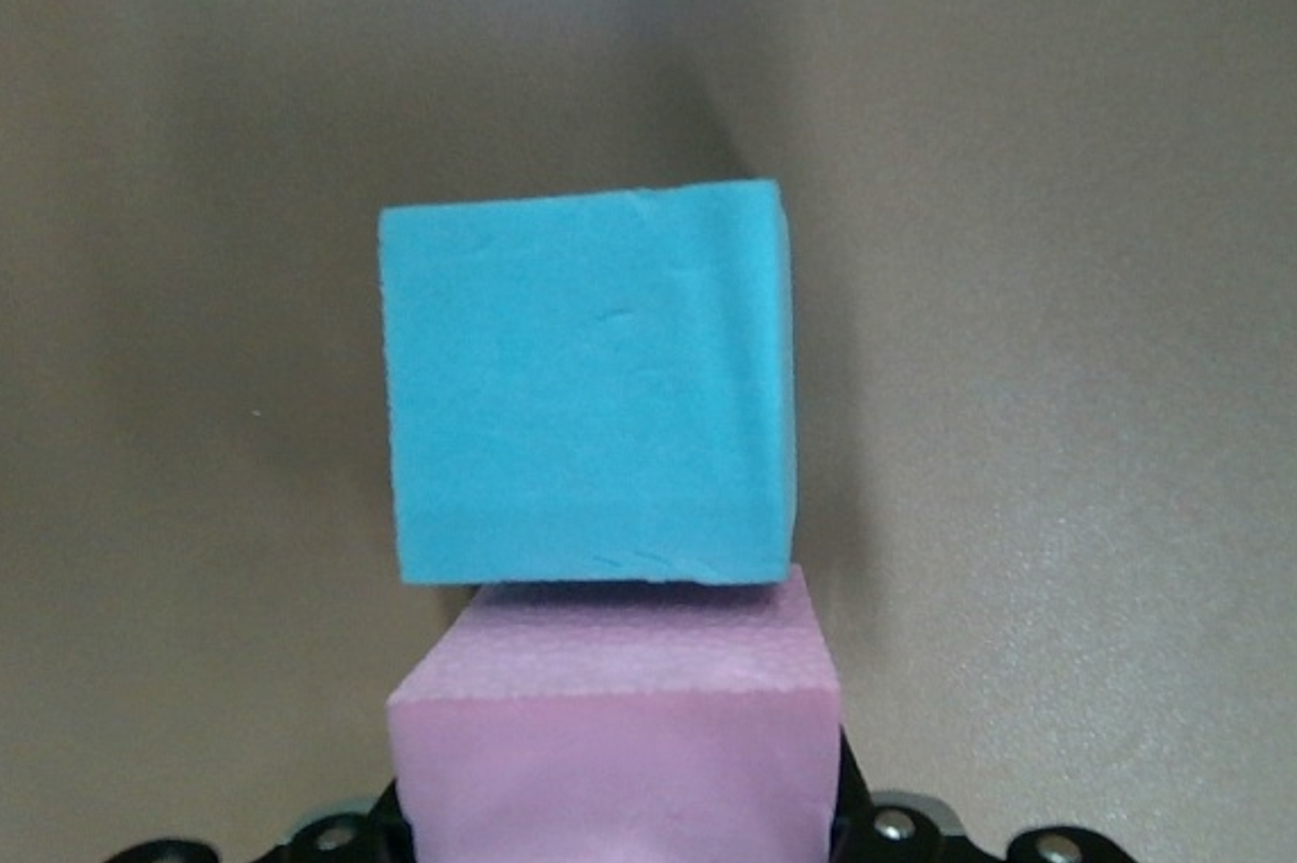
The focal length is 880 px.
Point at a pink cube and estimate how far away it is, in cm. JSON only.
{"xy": [612, 780], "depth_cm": 11.0}
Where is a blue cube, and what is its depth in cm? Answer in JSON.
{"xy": [584, 380], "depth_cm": 12.9}
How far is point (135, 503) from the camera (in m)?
0.207
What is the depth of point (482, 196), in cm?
19.1
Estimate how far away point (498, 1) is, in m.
0.187
